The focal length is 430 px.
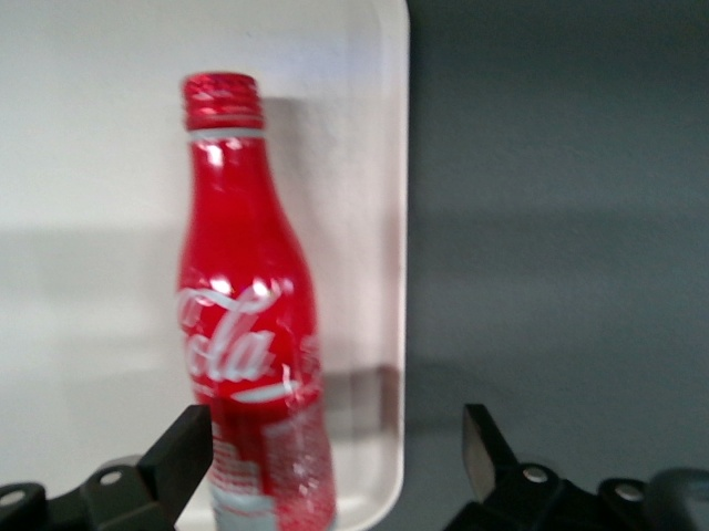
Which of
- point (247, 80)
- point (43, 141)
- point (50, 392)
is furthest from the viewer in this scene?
point (50, 392)

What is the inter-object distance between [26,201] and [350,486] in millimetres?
202

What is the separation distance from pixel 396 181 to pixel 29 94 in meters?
0.156

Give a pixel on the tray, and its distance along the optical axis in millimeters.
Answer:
[89,166], 181 millimeters

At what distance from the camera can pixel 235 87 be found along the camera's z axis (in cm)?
14.0

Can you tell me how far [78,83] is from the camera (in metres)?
0.175

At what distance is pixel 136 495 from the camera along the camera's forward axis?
89 mm

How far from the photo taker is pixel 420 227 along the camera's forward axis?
19.9cm

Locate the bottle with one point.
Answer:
(244, 321)

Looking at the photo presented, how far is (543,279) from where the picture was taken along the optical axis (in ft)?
0.681

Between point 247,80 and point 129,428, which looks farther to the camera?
point 129,428

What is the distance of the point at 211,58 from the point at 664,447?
29.8 cm

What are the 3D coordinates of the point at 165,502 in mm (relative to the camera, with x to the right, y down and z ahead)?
(-49, 60, 107)

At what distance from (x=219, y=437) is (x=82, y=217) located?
0.376 feet

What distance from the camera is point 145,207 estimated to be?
7.34 inches

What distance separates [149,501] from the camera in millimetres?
84

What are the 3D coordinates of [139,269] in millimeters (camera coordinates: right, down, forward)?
(-99, 1, 191)

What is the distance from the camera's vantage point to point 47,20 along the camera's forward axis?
16.9cm

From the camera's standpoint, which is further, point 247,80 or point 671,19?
point 671,19
